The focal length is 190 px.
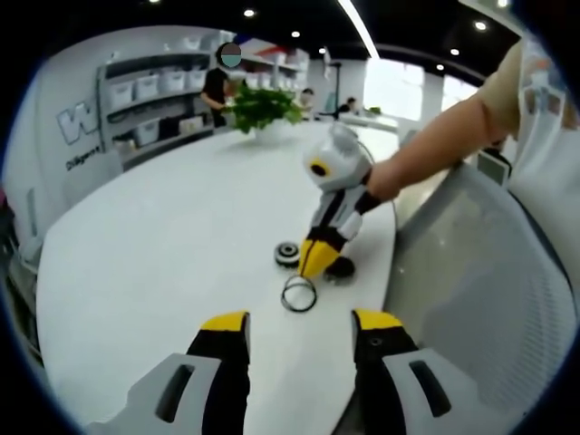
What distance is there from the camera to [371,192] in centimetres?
23.5

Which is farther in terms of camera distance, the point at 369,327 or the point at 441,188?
the point at 441,188

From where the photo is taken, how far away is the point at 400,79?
3127mm

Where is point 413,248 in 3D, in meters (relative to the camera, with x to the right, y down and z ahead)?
(0.206, 0.045, 0.296)

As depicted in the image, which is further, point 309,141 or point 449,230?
point 309,141

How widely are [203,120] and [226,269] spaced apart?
278.3 centimetres

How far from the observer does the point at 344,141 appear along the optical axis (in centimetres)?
21.1

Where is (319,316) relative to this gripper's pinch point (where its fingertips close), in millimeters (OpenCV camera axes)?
(23, 53, 95)

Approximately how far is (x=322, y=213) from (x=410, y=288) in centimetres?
18.2

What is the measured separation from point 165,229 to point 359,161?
38.0 centimetres

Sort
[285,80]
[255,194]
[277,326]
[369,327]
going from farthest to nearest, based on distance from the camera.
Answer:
[285,80] > [255,194] > [277,326] > [369,327]

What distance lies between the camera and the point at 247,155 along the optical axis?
725mm

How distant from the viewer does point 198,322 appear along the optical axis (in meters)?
0.193

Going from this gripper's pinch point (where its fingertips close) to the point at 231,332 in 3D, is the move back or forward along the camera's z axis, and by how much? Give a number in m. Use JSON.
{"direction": "back", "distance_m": 0.035}

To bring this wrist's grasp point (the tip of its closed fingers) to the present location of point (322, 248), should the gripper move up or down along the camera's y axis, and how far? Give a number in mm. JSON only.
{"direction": "up", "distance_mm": 30}

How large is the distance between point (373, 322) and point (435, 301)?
17.9 cm

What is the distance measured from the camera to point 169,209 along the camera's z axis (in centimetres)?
39.7

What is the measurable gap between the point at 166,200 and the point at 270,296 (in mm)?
407

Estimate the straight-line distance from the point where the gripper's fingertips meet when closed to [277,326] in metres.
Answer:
0.106

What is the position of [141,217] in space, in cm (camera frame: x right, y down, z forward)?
(-38.9, -1.3, 36.9)

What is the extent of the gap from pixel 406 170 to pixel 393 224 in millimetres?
146

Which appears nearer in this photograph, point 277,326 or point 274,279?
point 277,326

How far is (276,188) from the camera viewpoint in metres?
0.478

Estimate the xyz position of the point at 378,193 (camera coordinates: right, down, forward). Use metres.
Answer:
(0.112, -0.041, 0.248)

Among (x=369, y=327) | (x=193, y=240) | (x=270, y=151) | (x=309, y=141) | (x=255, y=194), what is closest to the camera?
(x=369, y=327)

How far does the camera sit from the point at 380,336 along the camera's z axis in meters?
0.073

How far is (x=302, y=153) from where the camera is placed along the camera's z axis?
2.405ft
